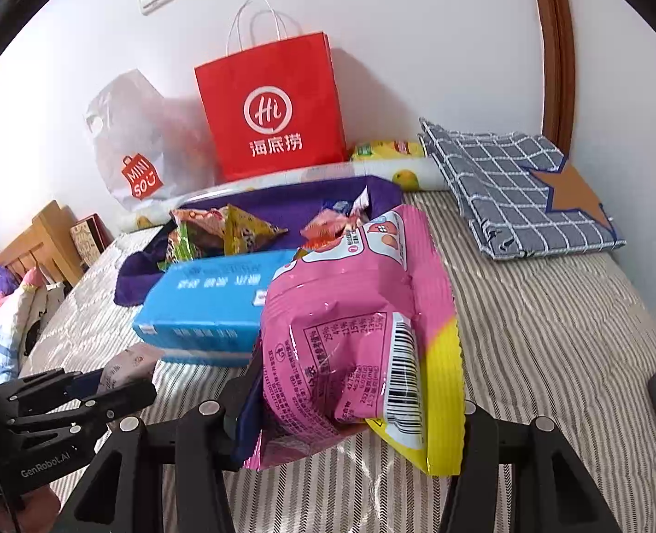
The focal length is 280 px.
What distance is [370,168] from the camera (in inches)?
16.43

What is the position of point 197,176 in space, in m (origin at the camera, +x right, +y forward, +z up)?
(-0.250, 0.487, 0.175)

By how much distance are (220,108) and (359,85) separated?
25.9 centimetres

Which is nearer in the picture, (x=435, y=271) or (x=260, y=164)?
(x=435, y=271)

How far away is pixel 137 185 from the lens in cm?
46.8

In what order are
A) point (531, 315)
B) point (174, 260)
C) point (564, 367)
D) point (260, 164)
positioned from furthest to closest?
1. point (260, 164)
2. point (174, 260)
3. point (531, 315)
4. point (564, 367)

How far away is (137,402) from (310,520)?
4.96 inches

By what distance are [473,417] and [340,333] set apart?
48 mm

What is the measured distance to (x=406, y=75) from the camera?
43.8 cm

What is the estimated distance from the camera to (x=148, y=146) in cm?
41.0

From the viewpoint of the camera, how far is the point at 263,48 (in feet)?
1.11

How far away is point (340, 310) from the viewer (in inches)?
3.16

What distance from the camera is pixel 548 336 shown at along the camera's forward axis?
185mm

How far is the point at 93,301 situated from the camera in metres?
0.34

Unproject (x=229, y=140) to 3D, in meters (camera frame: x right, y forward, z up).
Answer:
(-0.177, 0.450, 0.227)

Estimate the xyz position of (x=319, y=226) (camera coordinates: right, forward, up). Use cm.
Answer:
(-0.9, 29.5, 4.1)

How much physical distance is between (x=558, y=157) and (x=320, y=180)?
42.3 centimetres

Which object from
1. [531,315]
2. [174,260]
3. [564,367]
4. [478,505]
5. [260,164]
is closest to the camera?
[478,505]

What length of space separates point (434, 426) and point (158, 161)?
1.839 feet

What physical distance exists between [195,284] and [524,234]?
333 mm

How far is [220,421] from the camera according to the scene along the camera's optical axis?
0.07m

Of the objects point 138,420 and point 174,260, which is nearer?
point 138,420

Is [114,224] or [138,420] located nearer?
[138,420]
